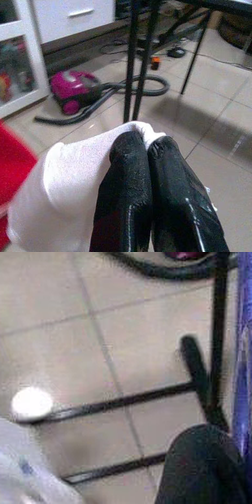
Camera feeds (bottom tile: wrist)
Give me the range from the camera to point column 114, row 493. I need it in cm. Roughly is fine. around 84 centimetres
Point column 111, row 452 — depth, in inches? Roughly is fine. around 35 inches
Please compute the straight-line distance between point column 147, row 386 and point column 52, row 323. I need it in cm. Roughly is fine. around 26 centimetres
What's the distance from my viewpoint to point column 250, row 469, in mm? around 75 millimetres
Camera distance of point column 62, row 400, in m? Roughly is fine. around 0.97 metres
